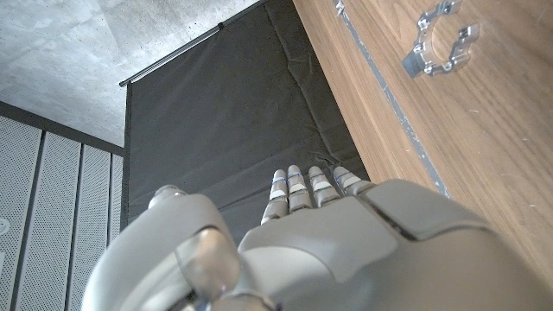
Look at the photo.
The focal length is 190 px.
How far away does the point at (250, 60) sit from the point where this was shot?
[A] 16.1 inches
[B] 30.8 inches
B

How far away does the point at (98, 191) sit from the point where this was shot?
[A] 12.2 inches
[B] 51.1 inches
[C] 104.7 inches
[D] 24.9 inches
B

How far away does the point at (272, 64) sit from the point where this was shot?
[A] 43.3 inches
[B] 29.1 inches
B

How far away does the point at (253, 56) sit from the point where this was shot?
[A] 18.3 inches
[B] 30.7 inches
B

